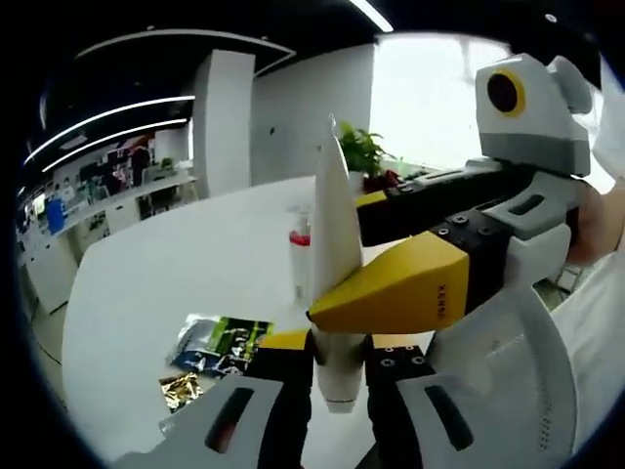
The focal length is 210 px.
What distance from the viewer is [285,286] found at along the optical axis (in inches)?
15.24

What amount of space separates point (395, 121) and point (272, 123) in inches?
77.33

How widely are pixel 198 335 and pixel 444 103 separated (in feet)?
8.239

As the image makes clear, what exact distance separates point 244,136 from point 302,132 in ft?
2.737

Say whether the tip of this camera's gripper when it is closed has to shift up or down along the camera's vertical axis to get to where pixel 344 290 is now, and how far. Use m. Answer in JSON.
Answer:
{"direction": "up", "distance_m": 0.035}

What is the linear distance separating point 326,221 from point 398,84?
2562 mm

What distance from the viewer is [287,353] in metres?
0.080

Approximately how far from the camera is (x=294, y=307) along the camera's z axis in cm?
33.9

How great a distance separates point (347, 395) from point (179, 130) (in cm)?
629.8

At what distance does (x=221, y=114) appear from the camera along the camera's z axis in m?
2.017

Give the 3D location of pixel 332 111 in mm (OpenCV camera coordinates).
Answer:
(0, -1676, 2320)

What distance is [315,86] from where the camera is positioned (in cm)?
228.4

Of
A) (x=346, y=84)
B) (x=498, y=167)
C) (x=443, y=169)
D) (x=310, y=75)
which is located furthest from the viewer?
(x=310, y=75)

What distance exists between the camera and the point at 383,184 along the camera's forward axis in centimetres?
100.5

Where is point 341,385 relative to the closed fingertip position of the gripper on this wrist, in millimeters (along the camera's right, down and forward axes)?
(7, 25, -35)

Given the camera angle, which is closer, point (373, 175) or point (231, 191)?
point (373, 175)

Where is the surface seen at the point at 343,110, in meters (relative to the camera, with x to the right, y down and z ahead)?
(0.136, -1.641, 2.246)

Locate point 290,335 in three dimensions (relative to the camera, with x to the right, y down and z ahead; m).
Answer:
(-0.021, 0.047, 0.094)

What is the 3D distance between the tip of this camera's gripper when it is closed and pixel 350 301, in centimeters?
7.5

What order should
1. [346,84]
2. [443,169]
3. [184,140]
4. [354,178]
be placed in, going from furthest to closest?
[184,140], [346,84], [443,169], [354,178]

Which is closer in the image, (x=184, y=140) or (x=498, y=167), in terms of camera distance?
(x=498, y=167)

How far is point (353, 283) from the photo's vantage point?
2.45 inches

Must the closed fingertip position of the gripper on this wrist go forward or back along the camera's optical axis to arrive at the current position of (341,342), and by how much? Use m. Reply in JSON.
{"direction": "back", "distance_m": 0.042}

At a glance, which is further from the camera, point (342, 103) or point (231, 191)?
point (231, 191)

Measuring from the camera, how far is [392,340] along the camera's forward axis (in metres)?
0.090

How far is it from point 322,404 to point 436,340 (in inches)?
7.47

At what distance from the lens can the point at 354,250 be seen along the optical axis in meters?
0.070
